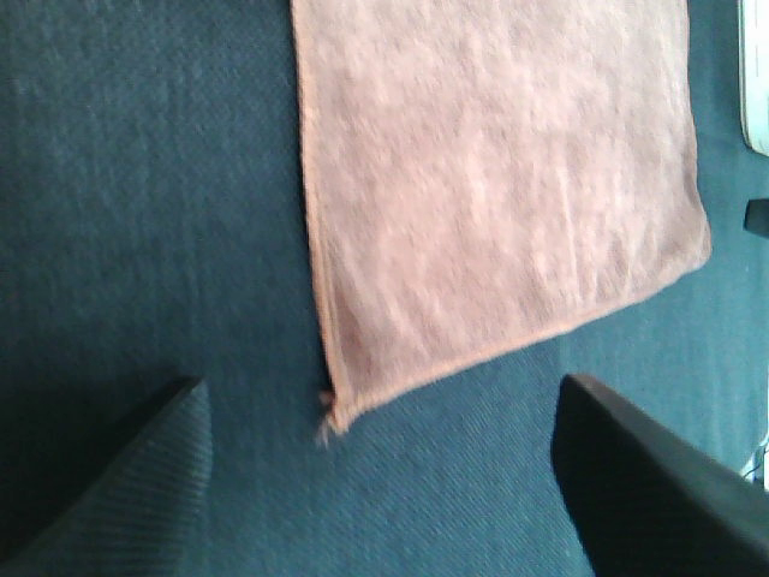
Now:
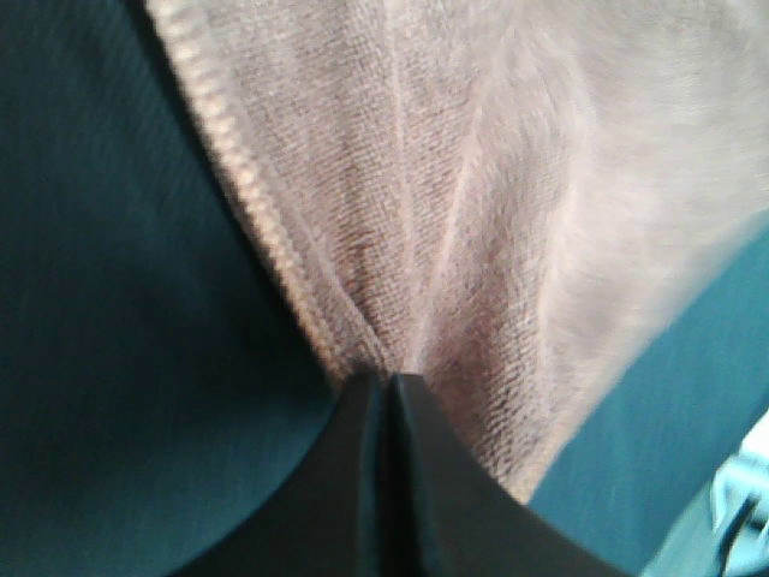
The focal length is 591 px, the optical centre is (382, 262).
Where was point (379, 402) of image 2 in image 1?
on the gripper
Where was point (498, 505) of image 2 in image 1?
on the gripper
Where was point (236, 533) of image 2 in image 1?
on the gripper
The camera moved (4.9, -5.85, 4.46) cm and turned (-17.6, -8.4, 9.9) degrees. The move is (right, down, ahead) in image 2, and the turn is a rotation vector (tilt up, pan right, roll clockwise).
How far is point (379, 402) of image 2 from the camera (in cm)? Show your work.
In image 1: it moves with the camera, so can't triangulate
Depth by eye ≈ 10.3 cm
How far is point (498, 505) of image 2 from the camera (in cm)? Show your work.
In image 1: it moves with the camera, so can't triangulate
Depth by eye ≈ 7.4 cm
